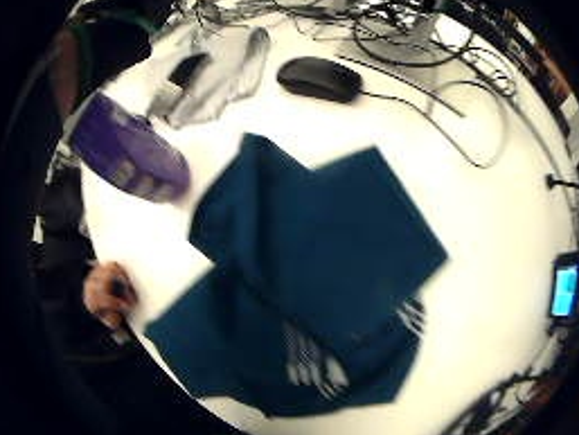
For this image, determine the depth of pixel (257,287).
It's roughly 12.2 cm from the lens.

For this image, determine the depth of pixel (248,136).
It's roughly 15.0 cm from the lens.

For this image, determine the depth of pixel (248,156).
It's roughly 14.4 cm from the lens.

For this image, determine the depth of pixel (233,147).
It's roughly 17.7 cm from the lens.

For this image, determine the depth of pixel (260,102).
It's roughly 18.9 cm from the lens.

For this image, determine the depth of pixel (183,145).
It's roughly 19.3 cm from the lens.

